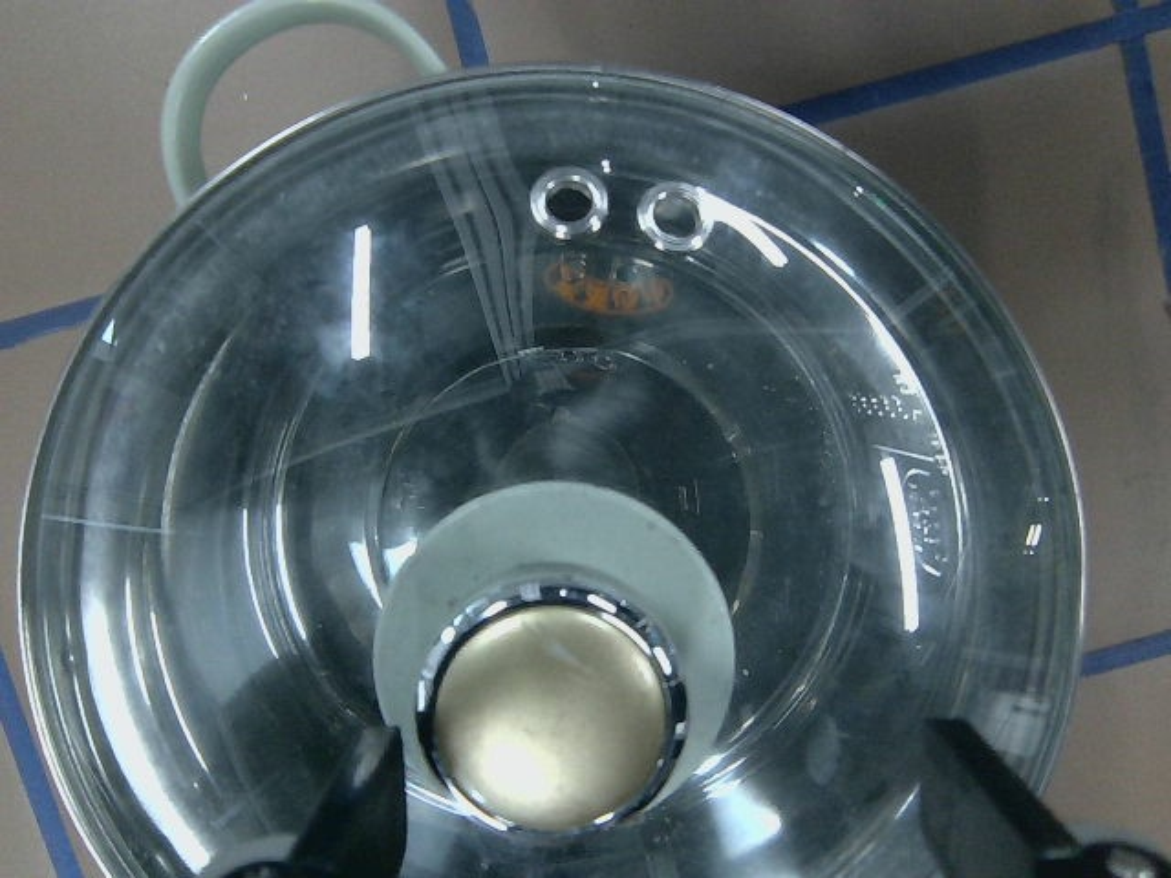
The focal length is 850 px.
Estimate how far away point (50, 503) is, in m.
0.181
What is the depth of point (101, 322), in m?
0.180
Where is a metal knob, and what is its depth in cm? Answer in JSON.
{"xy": [555, 710], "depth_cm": 13.8}
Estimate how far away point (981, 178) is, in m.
0.316
